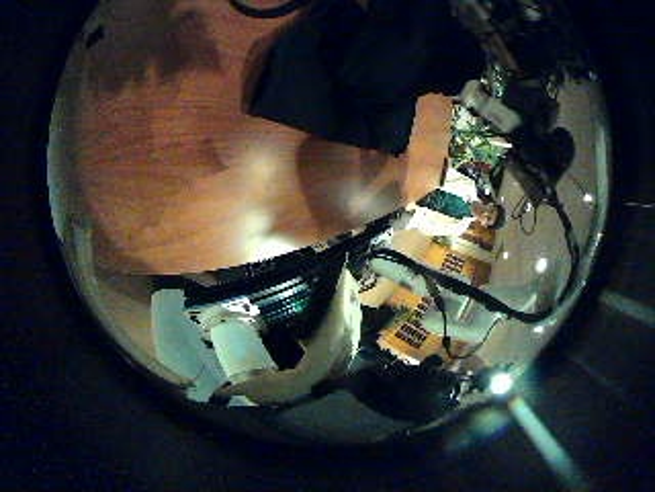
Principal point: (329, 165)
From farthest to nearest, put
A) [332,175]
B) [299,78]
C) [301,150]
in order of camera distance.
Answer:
1. [332,175]
2. [301,150]
3. [299,78]

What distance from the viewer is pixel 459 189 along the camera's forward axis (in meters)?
0.91

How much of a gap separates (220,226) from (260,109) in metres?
0.12

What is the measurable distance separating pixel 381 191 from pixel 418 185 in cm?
23.5

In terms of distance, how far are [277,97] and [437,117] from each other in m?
0.59

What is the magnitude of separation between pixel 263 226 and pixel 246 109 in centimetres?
12.2

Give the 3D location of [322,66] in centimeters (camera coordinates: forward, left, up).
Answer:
(15.3, 0.8, 11.0)

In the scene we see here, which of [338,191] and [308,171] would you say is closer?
[308,171]

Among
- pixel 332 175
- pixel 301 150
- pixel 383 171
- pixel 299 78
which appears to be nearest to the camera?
pixel 299 78

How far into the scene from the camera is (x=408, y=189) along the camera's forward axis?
0.40 meters

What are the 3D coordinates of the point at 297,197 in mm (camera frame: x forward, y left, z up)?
(180, 38, -38)

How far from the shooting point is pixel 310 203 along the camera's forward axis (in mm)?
193

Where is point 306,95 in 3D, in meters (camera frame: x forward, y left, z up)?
(0.148, 0.024, 0.072)

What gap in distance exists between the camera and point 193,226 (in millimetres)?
108

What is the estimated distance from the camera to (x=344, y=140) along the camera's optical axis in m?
0.20

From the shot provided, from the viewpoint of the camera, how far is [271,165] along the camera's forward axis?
152 mm

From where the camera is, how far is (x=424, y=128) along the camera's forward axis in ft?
1.35

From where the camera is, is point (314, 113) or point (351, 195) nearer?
point (314, 113)

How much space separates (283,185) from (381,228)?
0.43 meters

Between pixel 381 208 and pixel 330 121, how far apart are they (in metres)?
0.23

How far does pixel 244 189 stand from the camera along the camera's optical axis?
0.14 meters

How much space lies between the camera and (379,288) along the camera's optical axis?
8.248 feet

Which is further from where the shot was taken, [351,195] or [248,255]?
[351,195]
